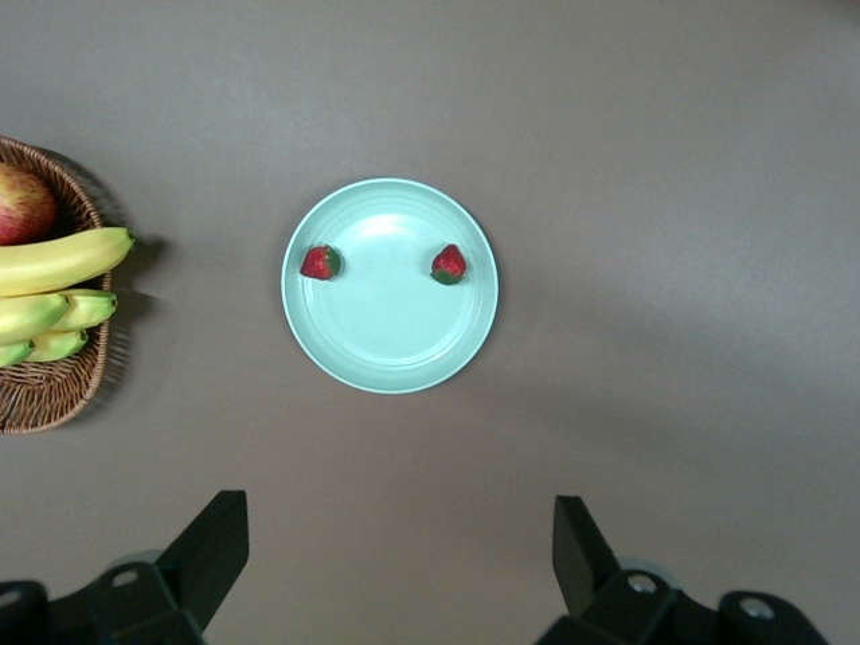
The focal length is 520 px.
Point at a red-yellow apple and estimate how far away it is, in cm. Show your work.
Pixel: (24, 202)
Edge pixels: (28, 171), (28, 241)
Apparent span = 241 - 171 = 70 px
Physical span ≈ 6.0 cm
Depth = focal length × physical span / apparent span = 520 × 6.0 / 70 = 44.6 cm
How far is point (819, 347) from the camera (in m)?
0.504
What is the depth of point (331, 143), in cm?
47.5
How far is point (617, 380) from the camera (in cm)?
51.7
